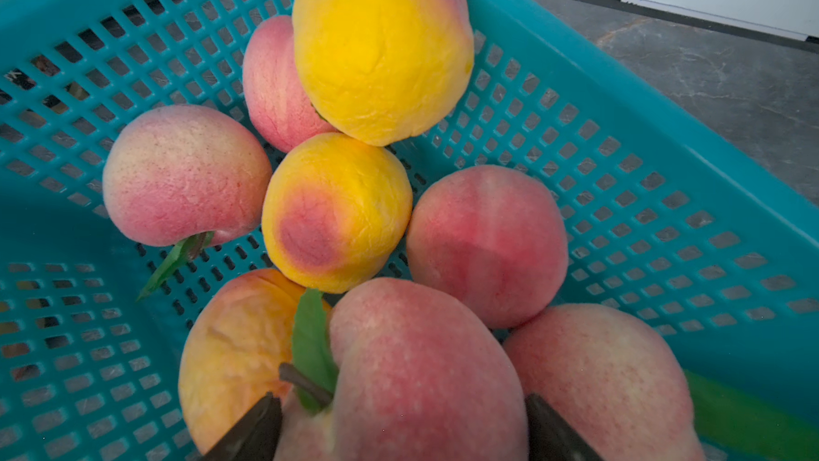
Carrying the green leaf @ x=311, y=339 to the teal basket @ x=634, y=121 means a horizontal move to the right in the frame.
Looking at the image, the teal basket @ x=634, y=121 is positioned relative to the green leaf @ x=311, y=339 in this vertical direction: up.
